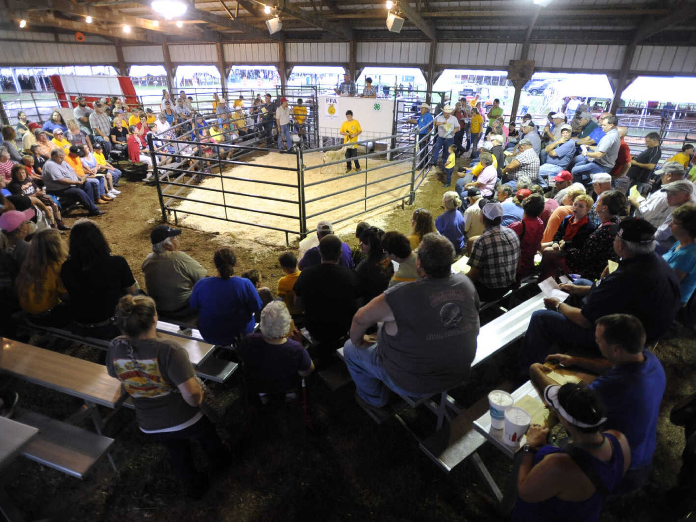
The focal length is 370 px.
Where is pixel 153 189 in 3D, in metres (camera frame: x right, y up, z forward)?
(-4.83, 1.77, 9.19)

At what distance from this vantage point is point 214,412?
302cm

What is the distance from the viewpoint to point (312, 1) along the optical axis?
12449mm

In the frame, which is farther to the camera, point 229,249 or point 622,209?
point 622,209

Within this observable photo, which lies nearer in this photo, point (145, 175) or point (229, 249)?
point (229, 249)

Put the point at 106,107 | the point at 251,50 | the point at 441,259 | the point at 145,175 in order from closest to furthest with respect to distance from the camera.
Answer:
the point at 441,259, the point at 145,175, the point at 106,107, the point at 251,50

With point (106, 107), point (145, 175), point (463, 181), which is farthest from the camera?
point (106, 107)

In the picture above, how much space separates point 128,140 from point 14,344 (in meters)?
9.20

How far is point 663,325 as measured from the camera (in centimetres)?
244

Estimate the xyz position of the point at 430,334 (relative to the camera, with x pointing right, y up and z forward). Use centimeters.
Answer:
(47, -42, 216)

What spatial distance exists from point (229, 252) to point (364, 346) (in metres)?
1.27

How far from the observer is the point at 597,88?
1302 centimetres

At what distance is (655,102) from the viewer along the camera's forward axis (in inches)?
485

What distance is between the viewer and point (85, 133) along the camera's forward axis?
383 inches

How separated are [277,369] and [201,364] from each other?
688mm

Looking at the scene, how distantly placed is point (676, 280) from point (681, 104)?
13.6 m

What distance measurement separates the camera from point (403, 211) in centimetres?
785

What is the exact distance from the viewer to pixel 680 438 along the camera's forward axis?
113 inches

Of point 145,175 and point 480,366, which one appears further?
point 145,175

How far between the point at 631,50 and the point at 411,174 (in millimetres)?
8693

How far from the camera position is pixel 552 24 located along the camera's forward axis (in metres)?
12.0

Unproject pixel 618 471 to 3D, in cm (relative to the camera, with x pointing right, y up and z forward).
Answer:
(111, -87, 156)

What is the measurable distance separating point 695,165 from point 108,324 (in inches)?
336
